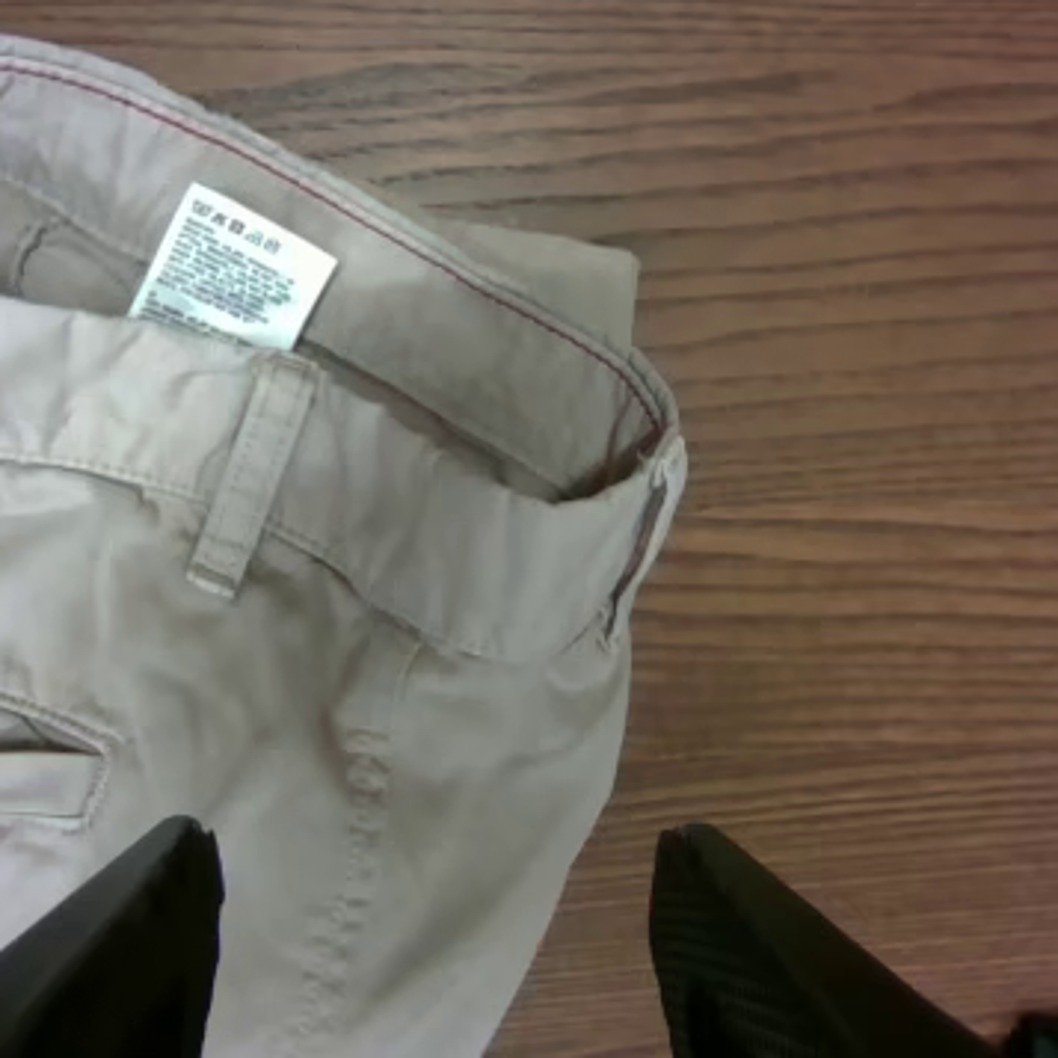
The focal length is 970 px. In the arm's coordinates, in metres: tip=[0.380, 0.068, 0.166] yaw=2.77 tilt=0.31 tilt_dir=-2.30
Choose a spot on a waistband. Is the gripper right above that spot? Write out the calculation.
Waistband: at (380, 499)
Where the gripper would land: (371, 581)
Gap right in the image ~ 0.003 m
Gap up in the image ~ 0.020 m
Image right, in the arm's axes = (cos(yaw), sin(yaw)) = (cos(2.77), sin(2.77)) = (-0.932, 0.363)
Image up, in the arm's axes = (-sin(yaw), cos(yaw)) = (-0.363, -0.932)
Move = gap right * image right + gap up * image up = 0.003 * (-0.932, 0.363) + 0.020 * (-0.363, -0.932) = (-0.010, -0.018) m
New position = tip + move = (0.380, 0.068) + (-0.010, -0.018) = (0.370, 0.050) m
Length of the move = sqrt((-0.010)**2 + (-0.018)**2) = 0.021 m
Lined up (within 0.02 m)? 0.021 >= 0.02, so no
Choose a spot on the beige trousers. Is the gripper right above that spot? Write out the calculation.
Beige trousers: at (87, 674)
Where the gripper would land: (371, 581)
Gap right in the image ~ -0.066 m
Gap up in the image ~ -0.018 m
Image right, in the arm's axes = (cos(yaw), sin(yaw)) = (cos(2.77), sin(2.77)) = (-0.932, 0.363)
Image up, in the arm's axes = (-sin(yaw), cos(yaw)) = (-0.363, -0.932)
Move = gap right * image right + gap up * image up = -0.066 * (-0.932, 0.363) + (-0.018) * (-0.363, -0.932) = (0.068, -0.007) m
New position = tip + move = (0.380, 0.068) + (0.068, -0.007) = (0.448, 0.061) m
Length of the move = sqrt(0.068**2 + (-0.007)**2) = 0.068 m
Lined up (within 0.02 m)? 0.068 >= 0.02, so no
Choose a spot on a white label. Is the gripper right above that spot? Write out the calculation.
White label: at (235, 274)
Where the gripper would land: (371, 581)
Gap right in the image ~ -0.032 m
Gap up in the image ~ 0.074 m
Image right, in the arm's axes = (cos(yaw), sin(yaw)) = (cos(2.77), sin(2.77)) = (-0.932, 0.363)
Image up, in the arm's axes = (-sin(yaw), cos(yaw)) = (-0.363, -0.932)
Move = gap right * image right + gap up * image up = -0.032 * (-0.932, 0.363) + 0.074 * (-0.363, -0.932) = (0.003, -0.081) m
New position = tip + move = (0.380, 0.068) + (0.003, -0.081) = (0.383, -0.013) m
Length of the move = sqrt(0.003**2 + (-0.081)**2) = 0.081 m
Lined up (within 0.02 m)? 0.081 >= 0.02, so no
